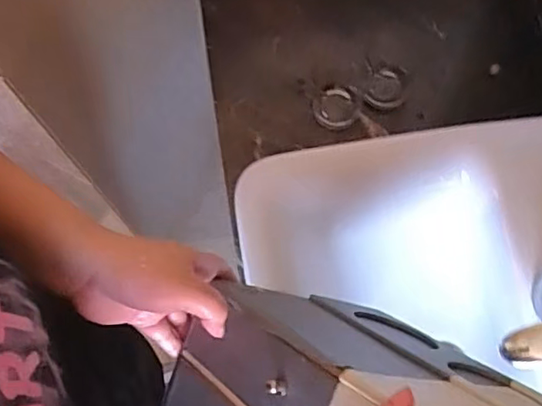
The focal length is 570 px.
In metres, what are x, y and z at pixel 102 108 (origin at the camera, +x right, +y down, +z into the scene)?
(-0.268, -0.145, 0.956)

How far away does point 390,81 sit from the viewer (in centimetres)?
78.9

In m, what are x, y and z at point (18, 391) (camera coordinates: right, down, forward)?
(-0.113, 0.086, 0.254)

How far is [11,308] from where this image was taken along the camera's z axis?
0.894ft

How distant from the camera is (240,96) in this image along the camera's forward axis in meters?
0.830

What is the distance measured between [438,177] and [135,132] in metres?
0.578

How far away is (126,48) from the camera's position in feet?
2.979

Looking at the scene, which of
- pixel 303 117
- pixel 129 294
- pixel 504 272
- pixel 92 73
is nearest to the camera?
pixel 129 294

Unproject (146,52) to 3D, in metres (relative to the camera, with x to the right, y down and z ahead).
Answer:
(-0.196, -0.233, 0.963)

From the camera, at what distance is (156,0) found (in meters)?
0.904

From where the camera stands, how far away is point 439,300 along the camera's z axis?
2.378ft

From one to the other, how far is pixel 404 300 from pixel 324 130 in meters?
0.252

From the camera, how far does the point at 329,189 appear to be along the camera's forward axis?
710mm

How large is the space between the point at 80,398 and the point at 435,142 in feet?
1.669

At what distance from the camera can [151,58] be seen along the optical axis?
38.87 inches

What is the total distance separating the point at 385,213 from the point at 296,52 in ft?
0.945

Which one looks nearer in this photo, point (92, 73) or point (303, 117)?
point (303, 117)

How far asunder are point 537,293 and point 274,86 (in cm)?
44.2

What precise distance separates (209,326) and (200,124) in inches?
35.73

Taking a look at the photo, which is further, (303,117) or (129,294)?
(303,117)

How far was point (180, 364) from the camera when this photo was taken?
457 mm

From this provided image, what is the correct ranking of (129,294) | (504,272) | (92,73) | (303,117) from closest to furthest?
(129,294) < (504,272) < (303,117) < (92,73)
